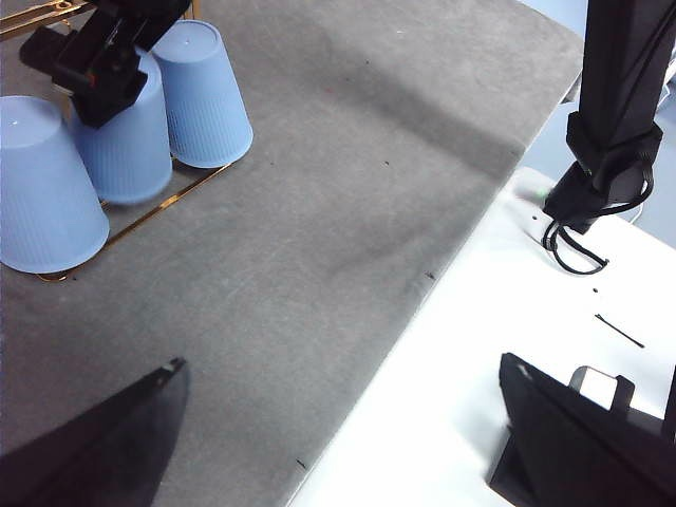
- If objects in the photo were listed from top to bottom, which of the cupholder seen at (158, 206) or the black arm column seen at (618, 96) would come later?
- the cupholder
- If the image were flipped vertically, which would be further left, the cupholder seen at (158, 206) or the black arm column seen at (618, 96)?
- the cupholder
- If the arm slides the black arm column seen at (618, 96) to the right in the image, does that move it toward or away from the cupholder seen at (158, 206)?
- away from
